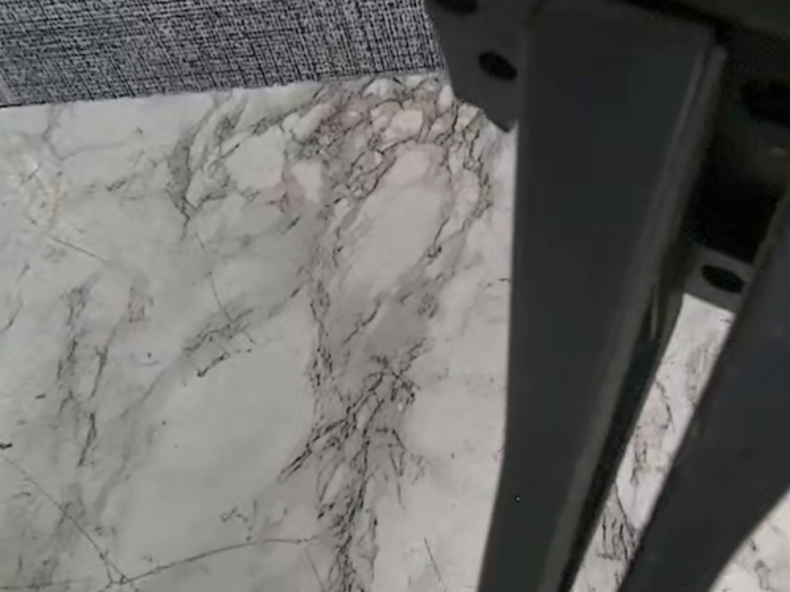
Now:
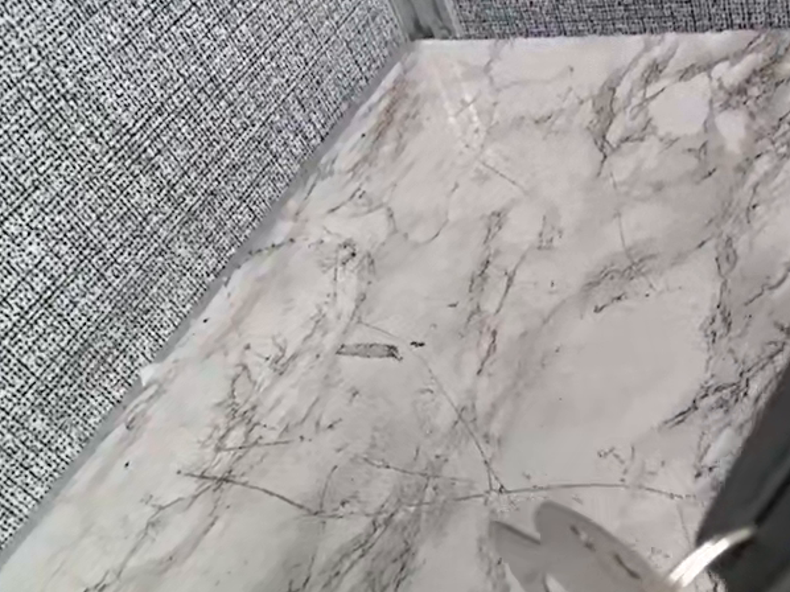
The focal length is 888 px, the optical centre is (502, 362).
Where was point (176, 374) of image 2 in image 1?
out of view
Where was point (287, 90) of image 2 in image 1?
out of view
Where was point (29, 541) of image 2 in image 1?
out of view
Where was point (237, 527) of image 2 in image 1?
out of view
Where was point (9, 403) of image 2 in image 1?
out of view
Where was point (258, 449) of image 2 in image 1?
out of view
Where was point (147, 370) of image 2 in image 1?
out of view
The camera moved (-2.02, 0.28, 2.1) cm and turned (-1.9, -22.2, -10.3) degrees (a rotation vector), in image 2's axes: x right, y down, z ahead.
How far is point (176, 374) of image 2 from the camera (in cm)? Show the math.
Same point in image 1: out of view, so can't triangulate
Depth by eye ≈ 55.5 cm
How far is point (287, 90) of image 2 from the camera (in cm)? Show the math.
Same point in image 1: out of view, so can't triangulate
Depth by eye ≈ 67.8 cm
